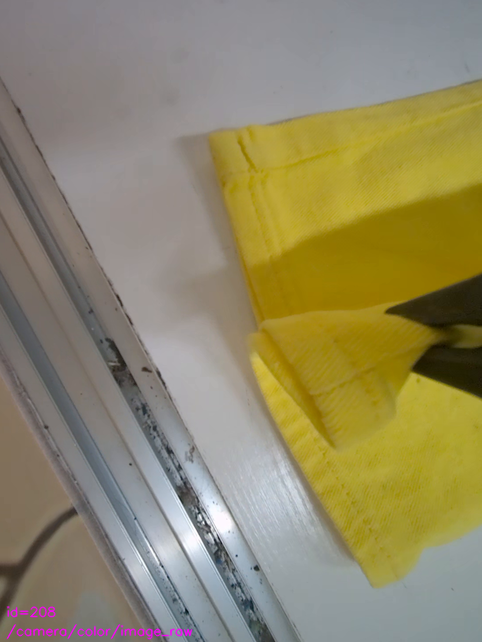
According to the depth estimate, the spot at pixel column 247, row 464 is 14.3 centimeters from the camera.
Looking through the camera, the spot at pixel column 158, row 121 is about 14.7 centimeters away.
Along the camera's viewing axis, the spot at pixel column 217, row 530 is 15.6 centimeters out.
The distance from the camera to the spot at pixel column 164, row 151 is 14.6 centimeters.
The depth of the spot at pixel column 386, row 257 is 15.4 centimeters.
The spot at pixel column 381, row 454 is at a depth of 14.5 centimeters.
